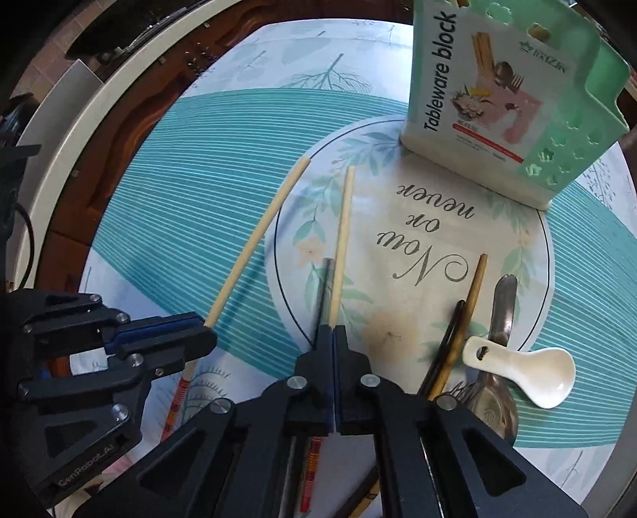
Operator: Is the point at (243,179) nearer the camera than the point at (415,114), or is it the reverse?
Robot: the point at (415,114)
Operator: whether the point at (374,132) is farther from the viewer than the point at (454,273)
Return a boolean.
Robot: true
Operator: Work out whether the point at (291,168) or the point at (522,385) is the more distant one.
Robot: the point at (291,168)
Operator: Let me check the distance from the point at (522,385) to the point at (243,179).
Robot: 23.4 cm
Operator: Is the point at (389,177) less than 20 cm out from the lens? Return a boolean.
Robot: true
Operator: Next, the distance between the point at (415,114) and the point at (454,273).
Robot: 10.0 cm
